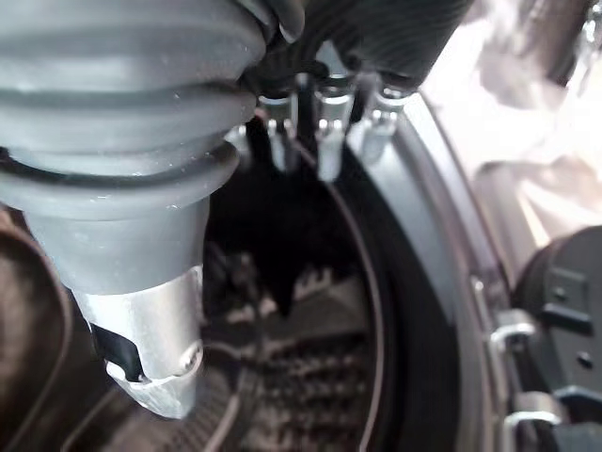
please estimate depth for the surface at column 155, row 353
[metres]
0.078 metres.
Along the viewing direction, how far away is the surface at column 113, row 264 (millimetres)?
61 millimetres.
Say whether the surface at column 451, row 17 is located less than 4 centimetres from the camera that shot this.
No.
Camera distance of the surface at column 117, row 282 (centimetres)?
6.5 centimetres.
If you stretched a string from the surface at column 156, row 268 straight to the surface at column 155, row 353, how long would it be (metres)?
0.027 metres.
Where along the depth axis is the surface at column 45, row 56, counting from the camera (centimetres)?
3.8 centimetres.
